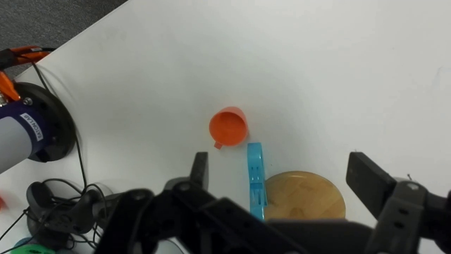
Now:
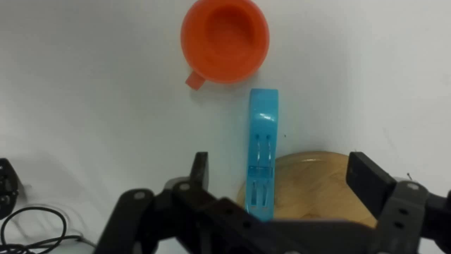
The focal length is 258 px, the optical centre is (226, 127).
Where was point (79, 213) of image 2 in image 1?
hidden
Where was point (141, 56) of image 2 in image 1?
[192, 133]
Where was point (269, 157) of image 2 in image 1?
[257, 178]
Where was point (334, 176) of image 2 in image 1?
[303, 184]
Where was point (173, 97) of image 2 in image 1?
[209, 150]
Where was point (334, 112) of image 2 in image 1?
[294, 149]
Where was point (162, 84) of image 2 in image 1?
[203, 145]
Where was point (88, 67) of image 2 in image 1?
[167, 141]
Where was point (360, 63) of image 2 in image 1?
[299, 125]
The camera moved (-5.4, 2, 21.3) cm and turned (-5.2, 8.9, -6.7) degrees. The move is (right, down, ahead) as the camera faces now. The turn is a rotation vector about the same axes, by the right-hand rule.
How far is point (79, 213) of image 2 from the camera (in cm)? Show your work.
Same point in image 1: hidden, so can't triangulate
Depth ~ 32.0 cm
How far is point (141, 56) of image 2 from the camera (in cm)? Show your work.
Same point in image 1: (192, 133)
Lens distortion: small
Without the rotation = (192, 133) rotated by (5.2, -8.9, 6.7) degrees = (151, 103)
Parallax in y = 103 - 56 = 47 px
Pixels from centre = 103 - 127 = -24 px
Depth = (focal length * move down - pixels from centre * move ahead) / parallax = (258 * 2 - (-24) * 21.3) / 47 = (516 - (-511.2)) / 47 = 1027.2 / 47 = 21.9 cm
